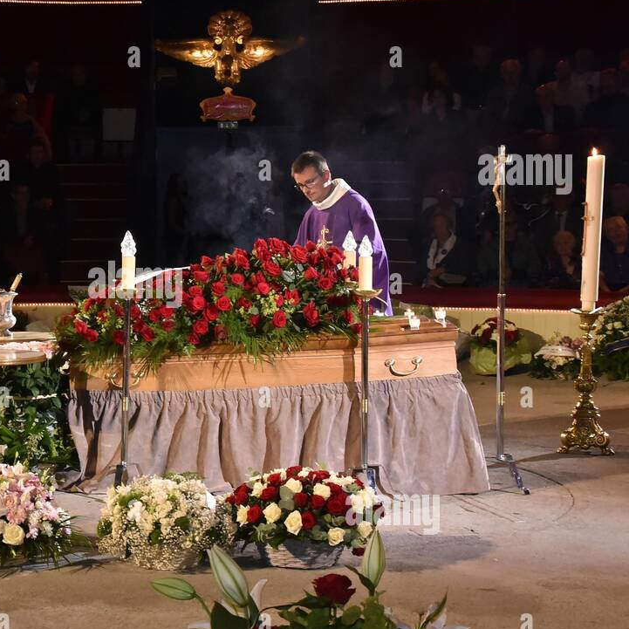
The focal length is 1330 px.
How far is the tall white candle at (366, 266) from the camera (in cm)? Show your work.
Edges: (365, 236), (365, 290)
True span ≈ 26.1 cm
Span in the image = 290 − 236 = 54 px
Depth = focal length × true span / span in the image = 1330 × 26.1 / 54 = 642.8 cm
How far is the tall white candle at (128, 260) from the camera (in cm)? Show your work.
Edges: (128, 230), (128, 291)
True span ≈ 29.3 cm
Span in the image = 291 − 230 = 61 px
Depth = focal length × true span / span in the image = 1330 × 29.3 / 61 = 638.8 cm
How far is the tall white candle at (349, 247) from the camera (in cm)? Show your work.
Edges: (349, 231), (349, 267)
True span ≈ 18.7 cm
Span in the image = 267 − 231 = 36 px
Depth = focal length × true span / span in the image = 1330 × 18.7 / 36 = 690.9 cm
